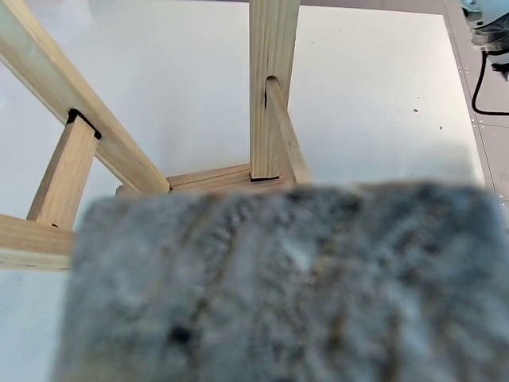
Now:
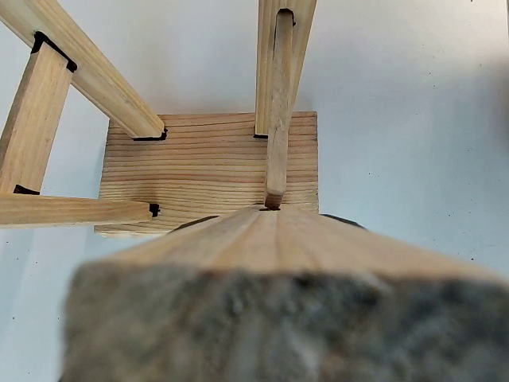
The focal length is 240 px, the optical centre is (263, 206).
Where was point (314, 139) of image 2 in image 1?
hidden
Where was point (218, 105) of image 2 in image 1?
hidden
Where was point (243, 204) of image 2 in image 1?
hidden
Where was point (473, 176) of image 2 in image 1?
hidden
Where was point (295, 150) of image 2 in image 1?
hidden
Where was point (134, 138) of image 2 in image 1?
hidden
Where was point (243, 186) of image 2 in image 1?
hidden
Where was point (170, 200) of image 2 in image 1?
hidden
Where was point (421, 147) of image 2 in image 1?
hidden
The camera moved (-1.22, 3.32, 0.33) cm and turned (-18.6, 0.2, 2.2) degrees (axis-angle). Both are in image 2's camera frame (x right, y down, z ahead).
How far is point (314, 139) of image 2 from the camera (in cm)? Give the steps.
Same point in image 1: hidden, so can't triangulate
Estimated depth ≈ 21.0 cm
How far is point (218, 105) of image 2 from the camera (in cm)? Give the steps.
Same point in image 1: hidden, so can't triangulate
Estimated depth ≈ 29.0 cm
